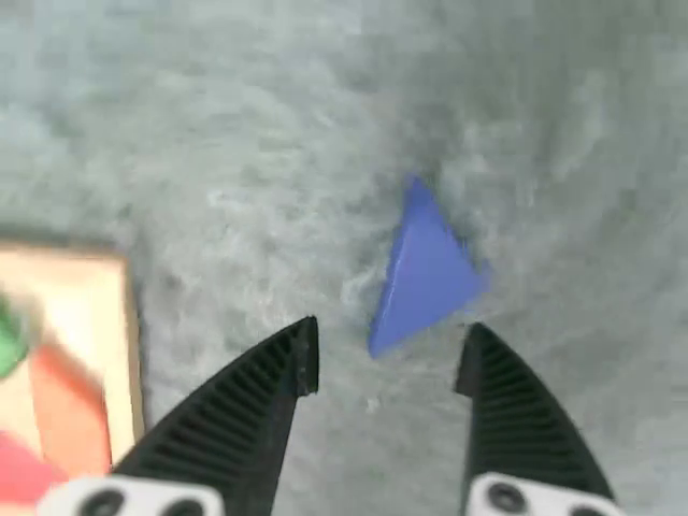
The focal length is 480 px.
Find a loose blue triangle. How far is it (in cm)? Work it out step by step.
Location: (428, 269)
Opposite edges: (389, 265), (482, 289)
Span in pixels = √((482 − 389)² + (289 − 265)²) = 96 px
Actual span ≈ 3.4 cm
Distance from the camera = focal length × actual span ÷ span in pixels = 480 × 3.4 ÷ 96 = 17.0 cm
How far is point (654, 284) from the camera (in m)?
0.17
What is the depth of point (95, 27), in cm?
14.7
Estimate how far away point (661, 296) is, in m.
0.17
